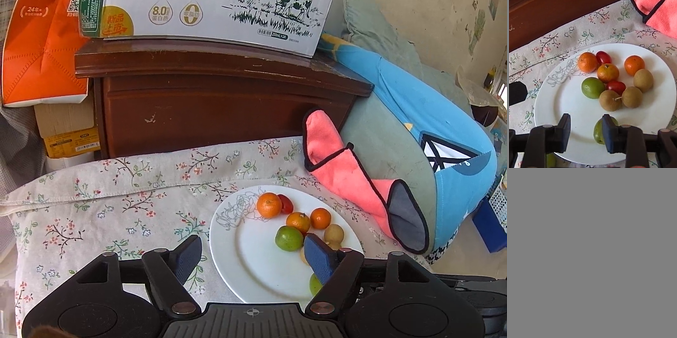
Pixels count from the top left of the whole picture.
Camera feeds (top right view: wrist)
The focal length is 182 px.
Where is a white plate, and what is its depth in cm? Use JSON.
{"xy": [563, 107], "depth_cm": 26.4}
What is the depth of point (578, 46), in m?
0.360
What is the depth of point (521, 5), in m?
0.325
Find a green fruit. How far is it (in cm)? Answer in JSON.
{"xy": [592, 87], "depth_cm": 24.1}
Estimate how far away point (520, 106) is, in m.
0.301
